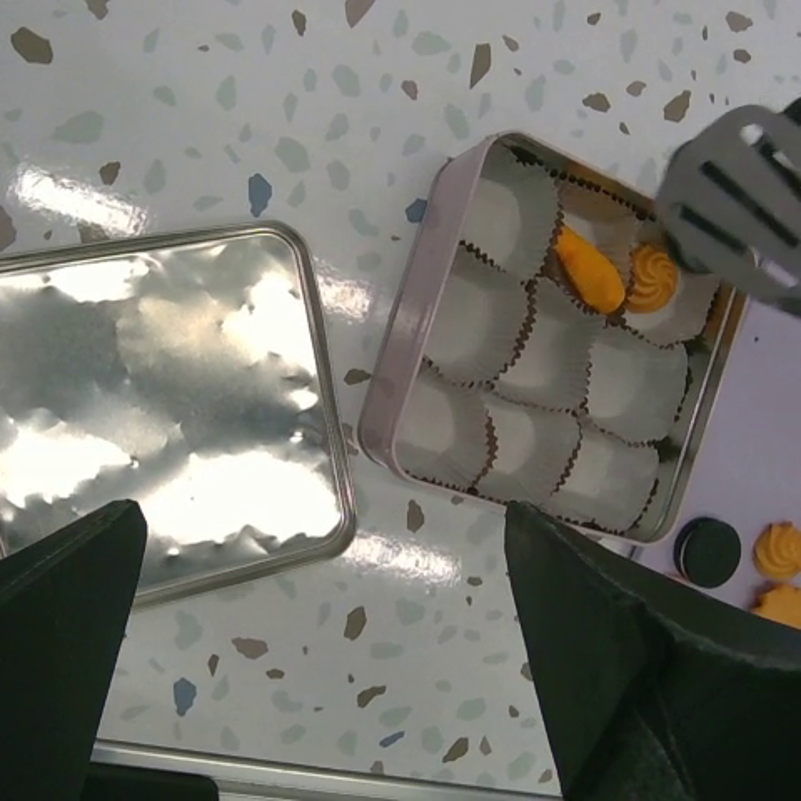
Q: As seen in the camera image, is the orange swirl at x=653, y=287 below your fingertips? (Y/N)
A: N.
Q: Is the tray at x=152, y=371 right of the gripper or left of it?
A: Left.
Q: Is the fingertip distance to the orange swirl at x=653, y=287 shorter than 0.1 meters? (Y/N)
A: N.
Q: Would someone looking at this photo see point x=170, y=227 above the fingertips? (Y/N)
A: Y.
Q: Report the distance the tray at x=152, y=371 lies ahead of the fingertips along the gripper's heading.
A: Approx. 155 millimeters.
